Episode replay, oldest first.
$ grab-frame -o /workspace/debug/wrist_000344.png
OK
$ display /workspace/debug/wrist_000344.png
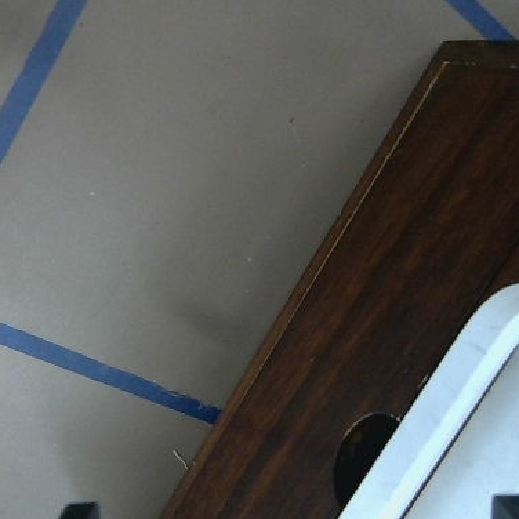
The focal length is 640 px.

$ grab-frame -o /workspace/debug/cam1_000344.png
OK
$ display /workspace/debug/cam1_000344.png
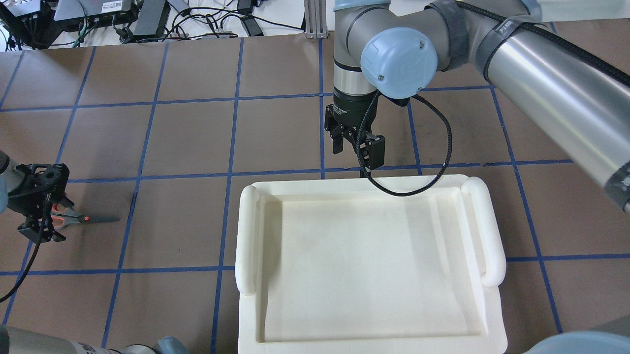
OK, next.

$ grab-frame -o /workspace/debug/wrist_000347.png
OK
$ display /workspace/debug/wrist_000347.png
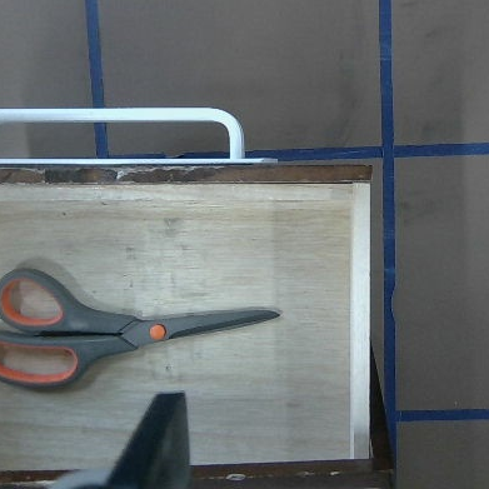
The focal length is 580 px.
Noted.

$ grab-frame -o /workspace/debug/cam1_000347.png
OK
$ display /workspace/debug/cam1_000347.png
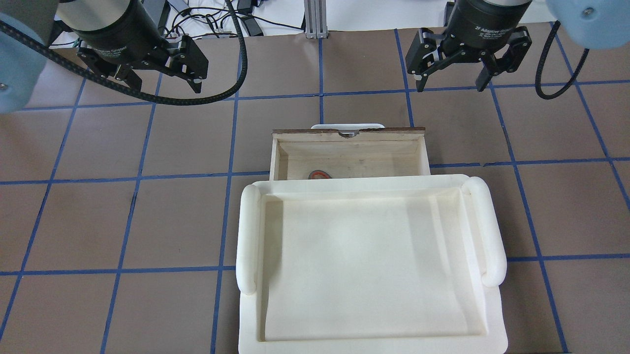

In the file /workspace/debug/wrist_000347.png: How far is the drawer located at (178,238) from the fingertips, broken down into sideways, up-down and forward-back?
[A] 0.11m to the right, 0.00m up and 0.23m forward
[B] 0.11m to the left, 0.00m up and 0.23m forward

B

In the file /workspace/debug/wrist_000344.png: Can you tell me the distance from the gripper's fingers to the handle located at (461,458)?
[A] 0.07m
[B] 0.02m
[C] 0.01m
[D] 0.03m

A

